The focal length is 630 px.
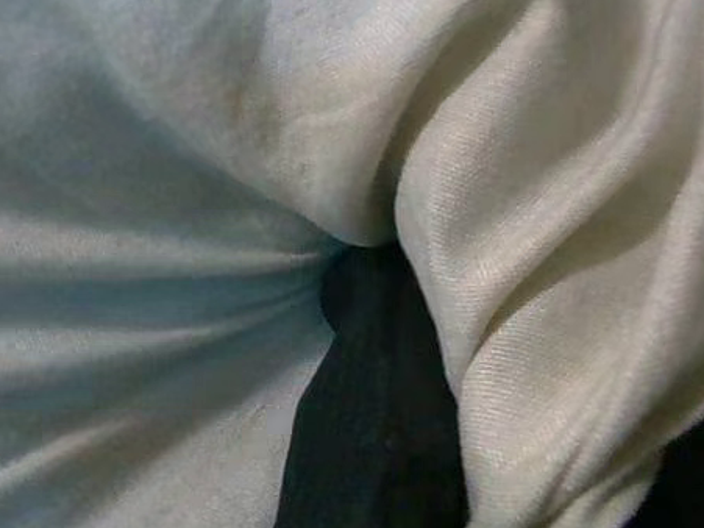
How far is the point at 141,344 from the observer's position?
0.290ft

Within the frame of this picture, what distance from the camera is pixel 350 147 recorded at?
6.1cm

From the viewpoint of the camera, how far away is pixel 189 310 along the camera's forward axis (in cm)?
8.7

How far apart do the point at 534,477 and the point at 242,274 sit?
4.5 cm

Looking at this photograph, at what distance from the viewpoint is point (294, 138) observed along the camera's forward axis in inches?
2.49

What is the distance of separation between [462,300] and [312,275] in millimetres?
31

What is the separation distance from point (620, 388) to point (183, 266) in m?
0.053

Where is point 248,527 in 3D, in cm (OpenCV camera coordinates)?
(-1.4, 3.7, 9.2)

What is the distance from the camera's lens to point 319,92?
0.061 metres

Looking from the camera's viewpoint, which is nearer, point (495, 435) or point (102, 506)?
point (495, 435)

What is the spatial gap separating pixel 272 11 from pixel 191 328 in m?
0.046

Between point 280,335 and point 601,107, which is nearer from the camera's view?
point 601,107

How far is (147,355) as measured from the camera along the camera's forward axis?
0.090 metres

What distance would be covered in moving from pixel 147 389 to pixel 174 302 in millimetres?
15

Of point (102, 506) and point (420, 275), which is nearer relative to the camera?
point (420, 275)

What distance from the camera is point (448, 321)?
62 millimetres

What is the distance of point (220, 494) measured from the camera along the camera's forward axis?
9.4 centimetres

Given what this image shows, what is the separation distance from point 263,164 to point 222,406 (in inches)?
1.72

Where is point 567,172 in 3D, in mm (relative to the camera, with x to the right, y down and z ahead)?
(21, -9, 59)

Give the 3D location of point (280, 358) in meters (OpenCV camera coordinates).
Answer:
(-0.010, 0.014, 0.094)

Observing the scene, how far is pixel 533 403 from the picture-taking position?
0.057 metres
